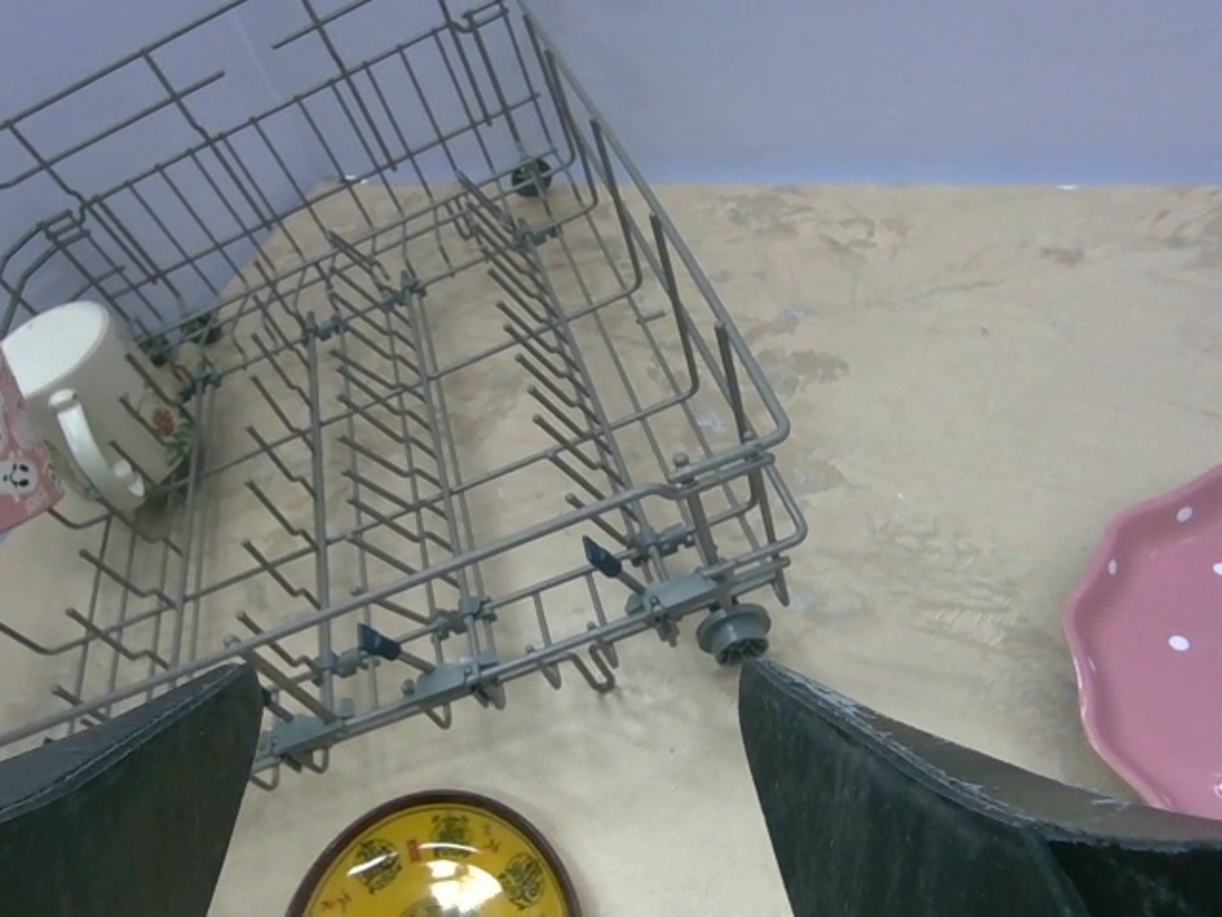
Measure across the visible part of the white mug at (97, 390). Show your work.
Real size ≈ 15.0 cm
Edges: (48, 312), (161, 491)
Size in the image = √((161 − 48)² + (491 − 312)²) = 212 px
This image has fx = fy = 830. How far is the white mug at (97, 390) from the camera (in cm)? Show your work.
Depth = focal length × real size ÷ size in the image = 830 × 15.0 ÷ 212 = 58.7 cm
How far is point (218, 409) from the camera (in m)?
0.672
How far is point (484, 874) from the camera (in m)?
0.387
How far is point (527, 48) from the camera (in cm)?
65.0
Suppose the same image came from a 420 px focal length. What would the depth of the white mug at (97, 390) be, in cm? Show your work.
Depth = focal length × real size ÷ size in the image = 420 × 15.0 ÷ 212 = 29.7 cm
